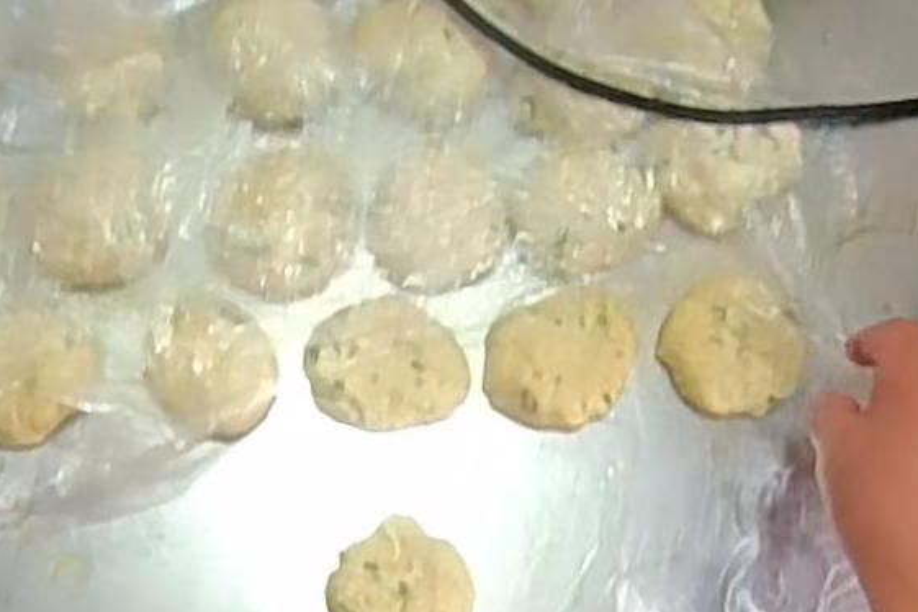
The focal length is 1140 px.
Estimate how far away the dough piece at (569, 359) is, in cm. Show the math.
Endpoints: (484, 358), (635, 358)
Physical size ≈ 7.2 cm
Apparent size = 635 − 484 = 151 px
Depth = focal length × physical size ÷ apparent size = 1140 × 7.2 ÷ 151 = 54.4 cm
